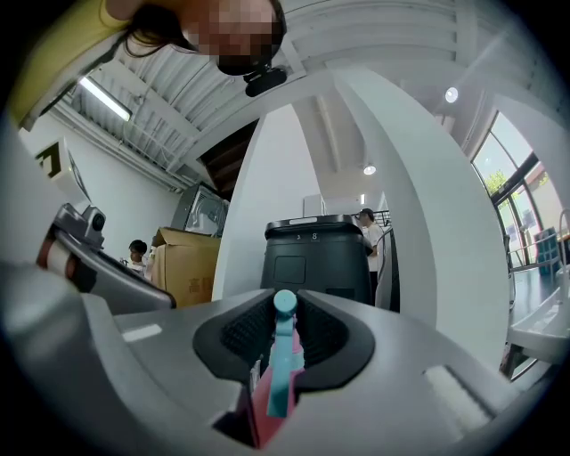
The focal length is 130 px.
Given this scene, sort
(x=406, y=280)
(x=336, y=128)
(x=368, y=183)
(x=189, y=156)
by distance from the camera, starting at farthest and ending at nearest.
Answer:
(x=368, y=183) > (x=336, y=128) > (x=189, y=156) > (x=406, y=280)

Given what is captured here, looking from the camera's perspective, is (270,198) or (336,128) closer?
(270,198)

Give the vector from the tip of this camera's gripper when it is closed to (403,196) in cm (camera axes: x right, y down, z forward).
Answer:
(30.2, -12.8, 16.7)

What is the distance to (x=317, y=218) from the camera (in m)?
0.562

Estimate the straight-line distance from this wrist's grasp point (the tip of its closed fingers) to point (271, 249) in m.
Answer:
0.588

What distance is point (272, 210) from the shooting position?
1.125 meters

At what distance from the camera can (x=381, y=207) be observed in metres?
5.338

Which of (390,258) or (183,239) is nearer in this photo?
(390,258)

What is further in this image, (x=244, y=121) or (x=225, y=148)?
(x=225, y=148)

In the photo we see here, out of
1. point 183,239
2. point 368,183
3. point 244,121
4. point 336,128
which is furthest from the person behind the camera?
point 368,183

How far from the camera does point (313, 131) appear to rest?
4.468 m

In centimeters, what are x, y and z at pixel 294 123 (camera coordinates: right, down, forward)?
(14.0, -181.9, 204.6)

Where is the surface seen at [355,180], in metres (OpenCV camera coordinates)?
(3.075, -2.017, 5.415)

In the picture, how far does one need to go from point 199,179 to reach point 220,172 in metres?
0.703

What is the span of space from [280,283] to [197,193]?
1.387m

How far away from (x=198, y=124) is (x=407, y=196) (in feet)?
7.872

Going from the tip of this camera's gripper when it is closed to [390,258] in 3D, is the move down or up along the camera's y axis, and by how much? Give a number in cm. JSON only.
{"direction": "down", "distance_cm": 12.9}

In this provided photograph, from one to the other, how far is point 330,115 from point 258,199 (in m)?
4.947

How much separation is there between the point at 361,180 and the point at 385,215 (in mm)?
1824

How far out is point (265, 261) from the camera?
68.1cm

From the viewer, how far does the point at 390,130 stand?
0.272 m

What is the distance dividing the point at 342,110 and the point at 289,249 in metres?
5.347

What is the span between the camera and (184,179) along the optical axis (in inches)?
86.06

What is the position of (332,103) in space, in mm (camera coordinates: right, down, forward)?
(1537, -4069, 3428)

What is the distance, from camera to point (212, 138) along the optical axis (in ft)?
4.836

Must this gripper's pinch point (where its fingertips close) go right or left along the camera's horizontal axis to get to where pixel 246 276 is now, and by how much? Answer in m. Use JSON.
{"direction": "left", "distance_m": 0.235}

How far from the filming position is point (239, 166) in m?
1.853
